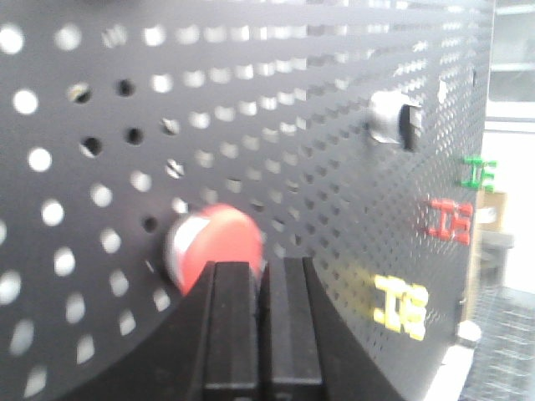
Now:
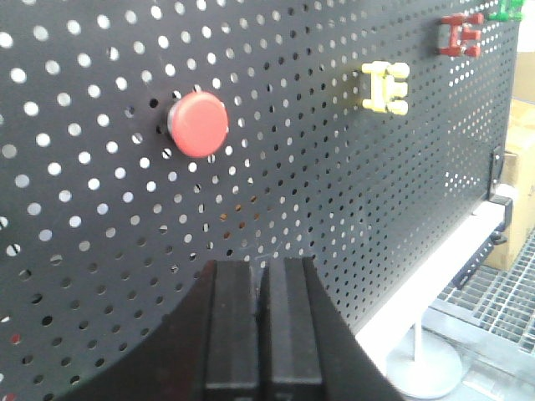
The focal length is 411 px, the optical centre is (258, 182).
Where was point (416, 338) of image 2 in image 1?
out of view
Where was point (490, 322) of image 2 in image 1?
out of view
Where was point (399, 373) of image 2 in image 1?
out of view
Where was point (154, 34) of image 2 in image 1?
hidden
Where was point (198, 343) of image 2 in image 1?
on the gripper
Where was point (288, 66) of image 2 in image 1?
hidden
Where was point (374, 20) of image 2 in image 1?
[383, 231]
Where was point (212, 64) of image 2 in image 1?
hidden
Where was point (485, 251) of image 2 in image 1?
out of view
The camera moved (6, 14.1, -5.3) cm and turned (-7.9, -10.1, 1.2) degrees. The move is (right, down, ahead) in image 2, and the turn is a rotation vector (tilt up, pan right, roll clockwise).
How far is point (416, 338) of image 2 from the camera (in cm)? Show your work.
Match in image 1: out of view, so can't triangulate
Depth ~ 136.0 cm
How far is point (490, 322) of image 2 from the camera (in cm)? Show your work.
Match in image 1: out of view, so can't triangulate
Depth ~ 131.5 cm
